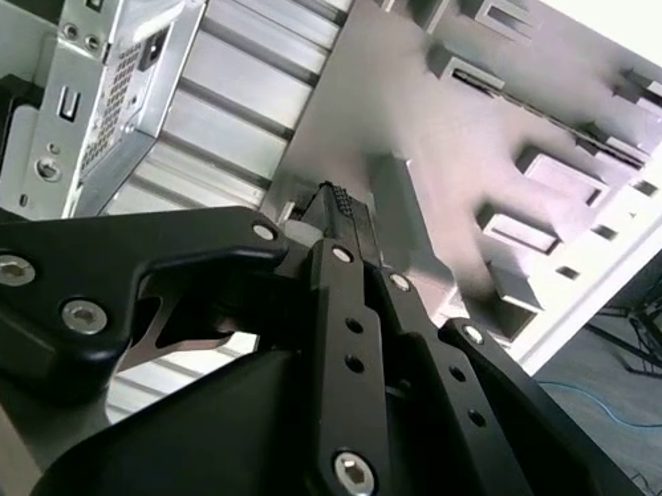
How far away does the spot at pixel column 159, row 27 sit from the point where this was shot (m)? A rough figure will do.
0.21m.
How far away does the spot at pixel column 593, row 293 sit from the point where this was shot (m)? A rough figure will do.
0.42m.
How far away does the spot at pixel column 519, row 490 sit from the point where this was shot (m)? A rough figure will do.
0.08m.
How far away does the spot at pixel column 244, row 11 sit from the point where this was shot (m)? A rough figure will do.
0.31m.
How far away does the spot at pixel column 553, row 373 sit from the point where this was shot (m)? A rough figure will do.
1.62m.
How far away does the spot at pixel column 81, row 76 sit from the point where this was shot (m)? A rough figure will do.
0.16m.
